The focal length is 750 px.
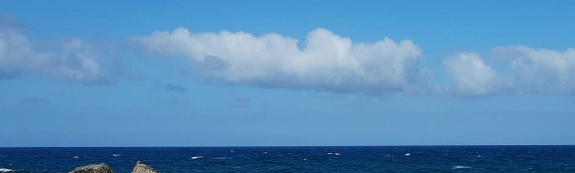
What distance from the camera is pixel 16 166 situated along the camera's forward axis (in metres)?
67.0

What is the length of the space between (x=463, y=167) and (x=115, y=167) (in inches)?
1226

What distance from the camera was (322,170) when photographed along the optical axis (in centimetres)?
6203

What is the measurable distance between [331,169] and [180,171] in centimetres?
1337

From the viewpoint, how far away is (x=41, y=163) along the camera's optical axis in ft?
247

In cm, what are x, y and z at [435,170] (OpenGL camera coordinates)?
(1084, -615, -5462)

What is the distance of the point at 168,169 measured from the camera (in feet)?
193

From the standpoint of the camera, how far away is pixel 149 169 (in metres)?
11.7

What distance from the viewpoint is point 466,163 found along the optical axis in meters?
66.9

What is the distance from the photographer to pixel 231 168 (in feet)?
199

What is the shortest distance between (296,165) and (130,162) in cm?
2139

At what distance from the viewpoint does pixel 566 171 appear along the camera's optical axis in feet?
168

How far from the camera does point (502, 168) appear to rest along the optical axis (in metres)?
57.1

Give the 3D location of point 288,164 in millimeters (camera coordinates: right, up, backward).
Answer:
(76, -7174, -69104)

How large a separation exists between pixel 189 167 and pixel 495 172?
24875 mm

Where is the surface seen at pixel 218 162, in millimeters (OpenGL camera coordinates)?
(-6623, -7343, -72865)
